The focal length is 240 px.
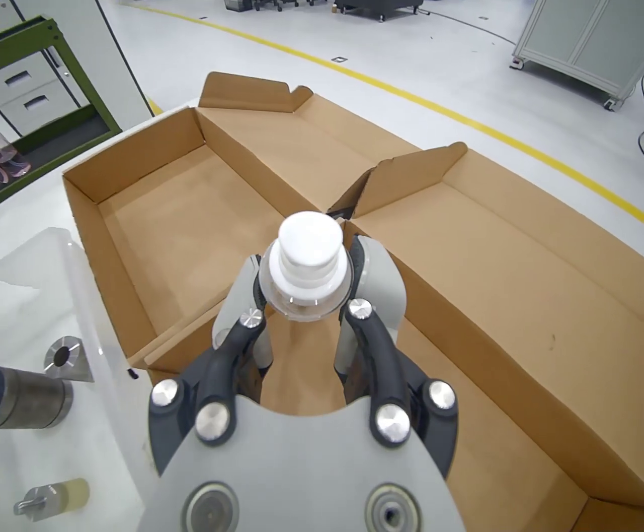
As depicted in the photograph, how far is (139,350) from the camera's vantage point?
208 mm

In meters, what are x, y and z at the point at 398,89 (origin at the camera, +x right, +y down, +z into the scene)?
(0.668, -1.272, 1.753)

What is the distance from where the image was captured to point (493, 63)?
2051mm

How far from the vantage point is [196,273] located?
0.969ft

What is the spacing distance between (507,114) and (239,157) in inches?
83.50

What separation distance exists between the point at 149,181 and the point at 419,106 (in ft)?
6.04

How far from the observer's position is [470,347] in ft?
0.64

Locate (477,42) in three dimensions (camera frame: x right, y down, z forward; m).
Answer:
(1.822, -2.335, 2.355)

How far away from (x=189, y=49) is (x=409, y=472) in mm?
3614

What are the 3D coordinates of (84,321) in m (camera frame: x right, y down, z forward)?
(-0.169, 0.047, 0.175)

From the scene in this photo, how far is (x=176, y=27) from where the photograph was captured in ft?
9.89

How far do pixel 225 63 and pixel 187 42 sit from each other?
3.232ft

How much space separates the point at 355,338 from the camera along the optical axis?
85 millimetres

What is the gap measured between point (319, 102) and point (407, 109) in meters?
1.45

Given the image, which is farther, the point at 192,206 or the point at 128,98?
the point at 128,98

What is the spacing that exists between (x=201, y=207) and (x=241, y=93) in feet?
0.73

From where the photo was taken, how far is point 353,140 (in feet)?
1.41

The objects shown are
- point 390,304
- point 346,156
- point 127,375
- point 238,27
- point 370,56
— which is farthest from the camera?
point 238,27

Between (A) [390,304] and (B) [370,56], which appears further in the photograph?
(B) [370,56]

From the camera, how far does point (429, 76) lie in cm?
188.1

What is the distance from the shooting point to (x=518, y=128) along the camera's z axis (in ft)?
4.81

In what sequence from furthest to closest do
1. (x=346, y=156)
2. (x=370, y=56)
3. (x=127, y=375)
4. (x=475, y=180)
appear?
(x=370, y=56), (x=346, y=156), (x=475, y=180), (x=127, y=375)

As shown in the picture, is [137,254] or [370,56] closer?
[137,254]
